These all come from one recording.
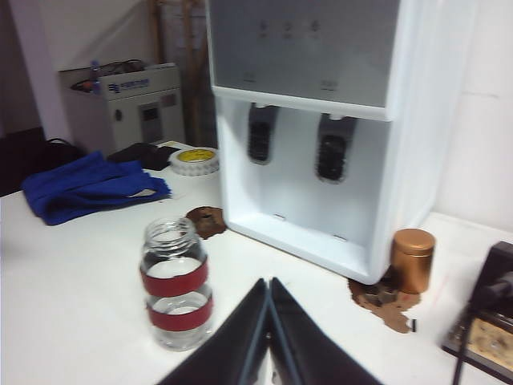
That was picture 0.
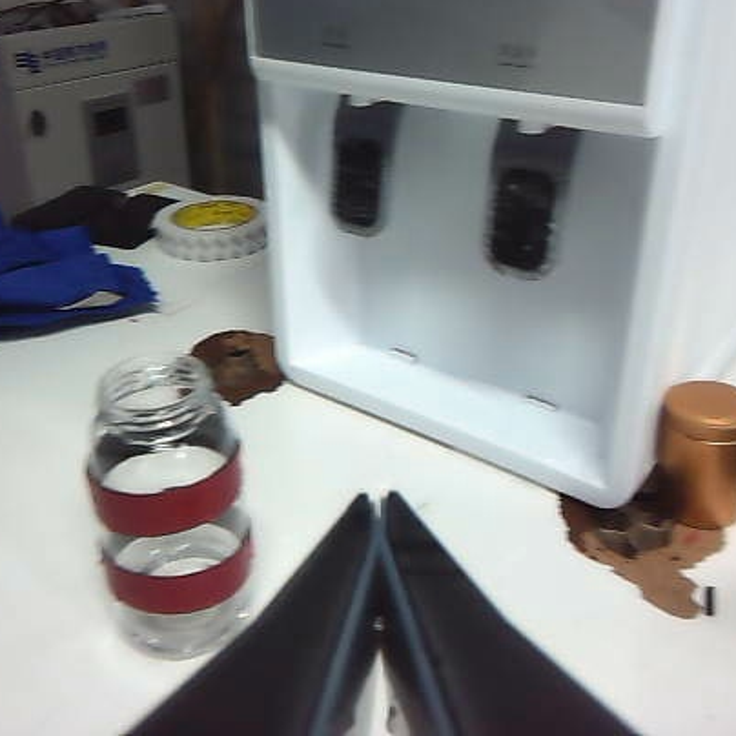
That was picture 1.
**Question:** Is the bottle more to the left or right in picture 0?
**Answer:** left

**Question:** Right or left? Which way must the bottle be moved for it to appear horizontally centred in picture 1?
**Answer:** right

